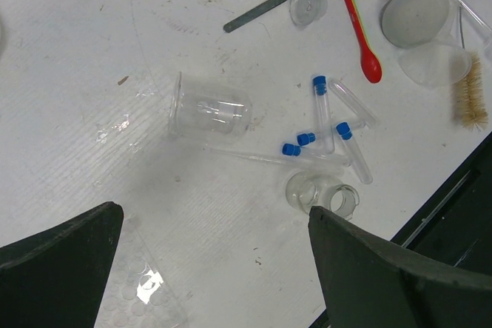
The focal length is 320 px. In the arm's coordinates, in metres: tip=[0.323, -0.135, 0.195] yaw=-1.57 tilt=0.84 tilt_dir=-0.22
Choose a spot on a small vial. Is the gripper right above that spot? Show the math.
Small vial: pixel (360, 167)
Spot straight below the gripper: (178, 178)
Gap right in the picture: about 0.212 m
Gap up in the picture: about 0.010 m
Picture right, in the arm's axes = (cos(yaw), sin(yaw)) = (cos(-1.57), sin(-1.57)) = (0.001, -1.000)
Picture up, in the arm's axes = (-sin(yaw), cos(yaw)) = (1.000, 0.001)
Move = gap right * picture right + gap up * picture up = 0.212 * (0.001, -1.000) + 0.010 * (1.000, 0.001) = (0.010, -0.212) m
Goal = tip + move = (0.323, -0.135) + (0.010, -0.212) = (0.333, -0.347) m
Distance to move = sqrt(0.010^2 + (-0.212)^2) = 0.212 m
Lined up (within 0.02 m)? 0.212 >= 0.02, so no
